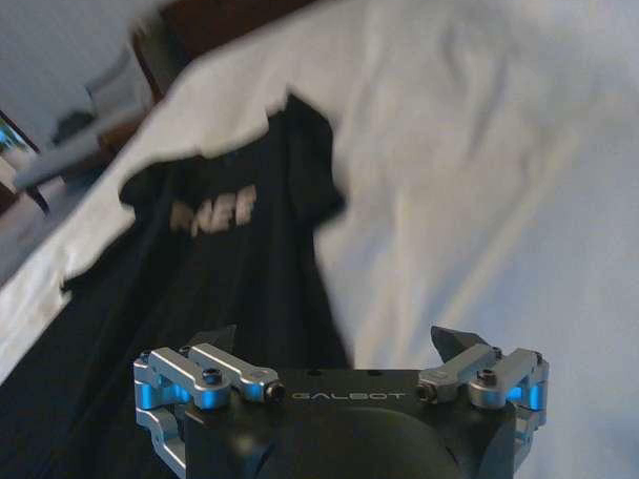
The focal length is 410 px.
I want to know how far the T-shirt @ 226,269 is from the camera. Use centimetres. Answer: 44.8 centimetres, roughly.
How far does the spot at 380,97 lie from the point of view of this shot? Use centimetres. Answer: 58.6 centimetres or so.
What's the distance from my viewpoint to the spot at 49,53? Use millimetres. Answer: I'd say 3434 millimetres.
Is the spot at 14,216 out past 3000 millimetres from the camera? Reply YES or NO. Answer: YES
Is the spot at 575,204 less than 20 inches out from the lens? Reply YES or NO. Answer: YES
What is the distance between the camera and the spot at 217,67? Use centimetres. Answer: That's 130.1 centimetres.
